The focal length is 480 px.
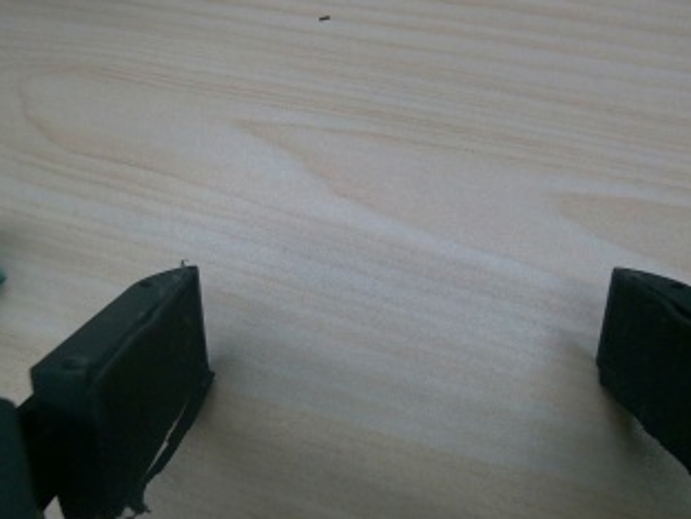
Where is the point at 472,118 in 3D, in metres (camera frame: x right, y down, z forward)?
(0.036, -0.039, 0.134)

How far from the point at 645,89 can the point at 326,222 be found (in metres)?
0.10

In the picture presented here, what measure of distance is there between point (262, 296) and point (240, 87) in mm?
68

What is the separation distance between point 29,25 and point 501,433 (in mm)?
186

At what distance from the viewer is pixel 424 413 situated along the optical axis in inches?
3.78

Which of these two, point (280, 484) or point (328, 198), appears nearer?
point (280, 484)

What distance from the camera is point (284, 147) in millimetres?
131

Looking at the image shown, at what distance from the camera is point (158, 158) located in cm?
13.0

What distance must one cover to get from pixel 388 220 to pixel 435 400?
0.04 metres

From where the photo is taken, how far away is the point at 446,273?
111 mm

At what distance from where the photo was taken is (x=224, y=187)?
12.5 cm

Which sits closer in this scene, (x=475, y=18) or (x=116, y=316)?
(x=116, y=316)

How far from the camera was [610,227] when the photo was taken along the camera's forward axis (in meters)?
0.12

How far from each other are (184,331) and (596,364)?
8.2 cm

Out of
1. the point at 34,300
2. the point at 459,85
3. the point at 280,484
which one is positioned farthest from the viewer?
the point at 459,85

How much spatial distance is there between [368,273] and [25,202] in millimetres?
90

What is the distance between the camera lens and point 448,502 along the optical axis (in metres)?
0.09

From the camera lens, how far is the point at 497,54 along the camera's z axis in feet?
0.48

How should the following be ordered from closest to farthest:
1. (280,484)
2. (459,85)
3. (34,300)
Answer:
(280,484)
(34,300)
(459,85)

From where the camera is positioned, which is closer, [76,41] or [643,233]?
[643,233]

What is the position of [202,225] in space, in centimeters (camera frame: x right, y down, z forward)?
(-3.5, -0.8, 12.0)

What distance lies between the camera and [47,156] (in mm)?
132

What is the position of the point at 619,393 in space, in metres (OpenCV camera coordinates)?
(0.054, 0.026, 0.093)
